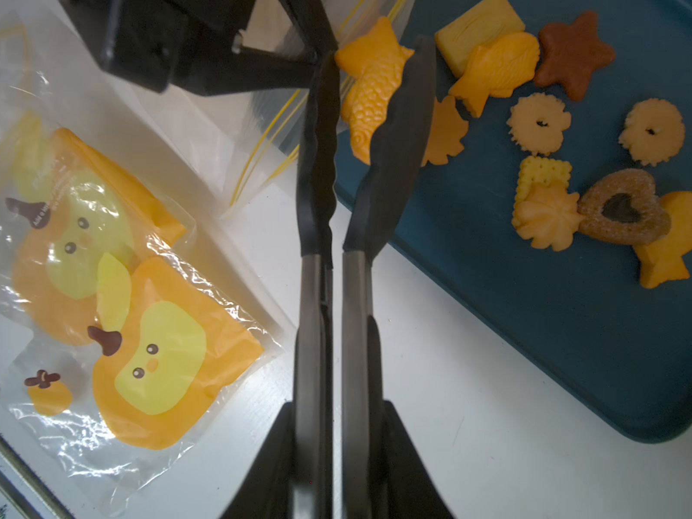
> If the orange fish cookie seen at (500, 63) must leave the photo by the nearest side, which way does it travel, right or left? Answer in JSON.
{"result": "right"}
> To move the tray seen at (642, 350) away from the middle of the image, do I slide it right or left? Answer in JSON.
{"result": "right"}
